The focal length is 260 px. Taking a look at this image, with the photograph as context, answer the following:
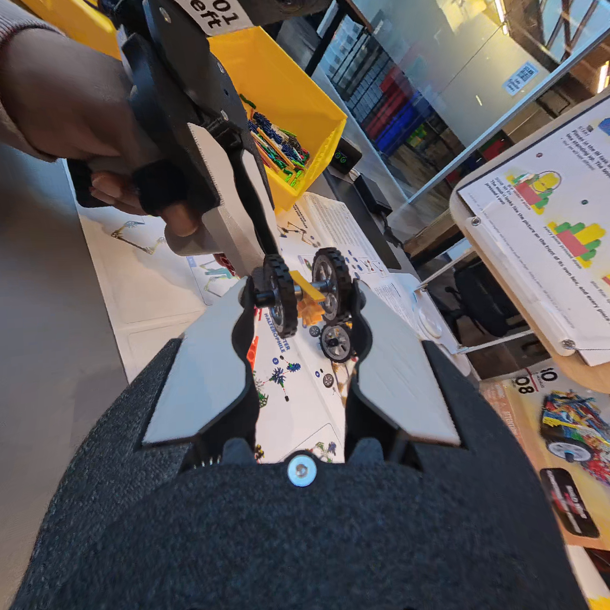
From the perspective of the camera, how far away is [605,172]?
0.32 meters

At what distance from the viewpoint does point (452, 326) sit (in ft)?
6.57

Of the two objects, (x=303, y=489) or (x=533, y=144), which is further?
(x=533, y=144)

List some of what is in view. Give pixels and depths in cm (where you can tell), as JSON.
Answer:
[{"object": "wheel axle", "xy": [302, 292]}, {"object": "yellow bin", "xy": [297, 109], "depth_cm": 49.2}]

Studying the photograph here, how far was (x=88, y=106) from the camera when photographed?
0.426ft

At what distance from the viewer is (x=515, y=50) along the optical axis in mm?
2974

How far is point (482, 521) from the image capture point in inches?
1.78

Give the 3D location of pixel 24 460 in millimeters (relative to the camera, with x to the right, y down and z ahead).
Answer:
(-139, 77, 126)

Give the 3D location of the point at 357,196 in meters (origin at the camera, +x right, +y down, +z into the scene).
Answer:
(0.125, -0.258, 0.611)

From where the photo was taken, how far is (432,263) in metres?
3.10

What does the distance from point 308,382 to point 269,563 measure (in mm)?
216

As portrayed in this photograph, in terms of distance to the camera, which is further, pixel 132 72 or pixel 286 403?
pixel 286 403

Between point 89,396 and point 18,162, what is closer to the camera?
point 89,396

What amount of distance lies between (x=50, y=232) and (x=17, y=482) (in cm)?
15.7

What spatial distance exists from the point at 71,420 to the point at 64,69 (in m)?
0.18

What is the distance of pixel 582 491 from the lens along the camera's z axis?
315 mm

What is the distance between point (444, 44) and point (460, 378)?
5.29 metres

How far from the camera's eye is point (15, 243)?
168 mm
